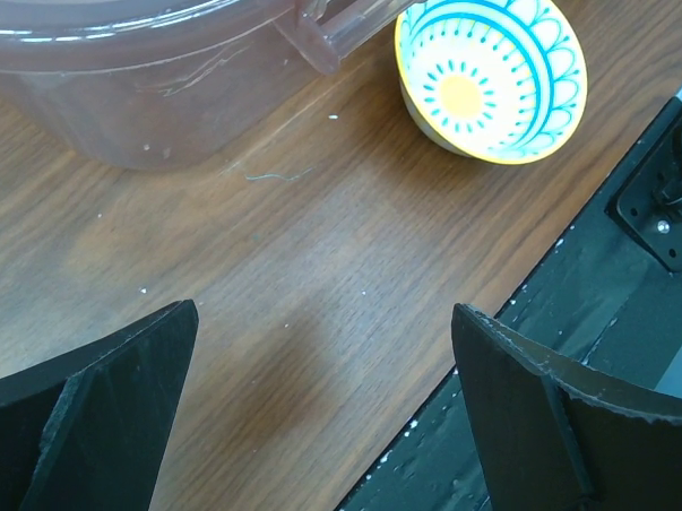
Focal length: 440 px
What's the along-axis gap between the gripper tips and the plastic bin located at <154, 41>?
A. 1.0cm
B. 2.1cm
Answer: B.
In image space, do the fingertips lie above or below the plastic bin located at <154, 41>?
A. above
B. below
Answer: B.
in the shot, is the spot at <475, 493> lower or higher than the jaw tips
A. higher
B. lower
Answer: B.
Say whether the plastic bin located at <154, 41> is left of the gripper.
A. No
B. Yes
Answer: B.
